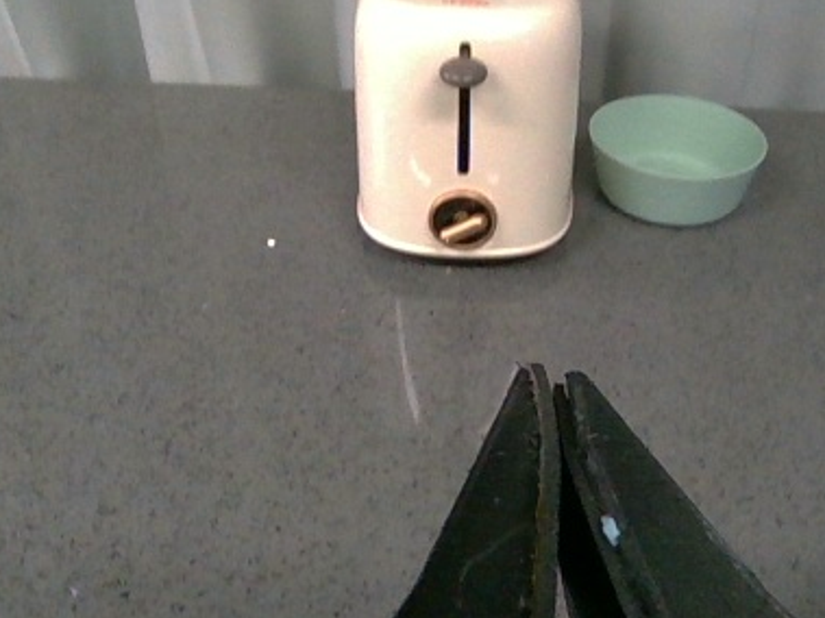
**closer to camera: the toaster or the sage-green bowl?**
the toaster

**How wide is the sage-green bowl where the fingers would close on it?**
4.5 inches

